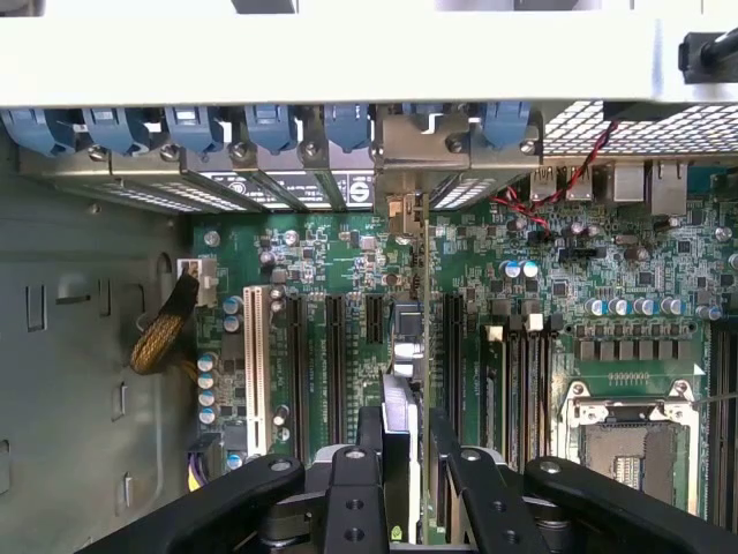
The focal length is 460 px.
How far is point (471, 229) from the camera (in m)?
0.238
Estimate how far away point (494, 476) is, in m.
0.096
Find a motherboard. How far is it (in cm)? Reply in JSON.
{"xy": [572, 341], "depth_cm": 24.0}
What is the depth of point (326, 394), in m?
0.239
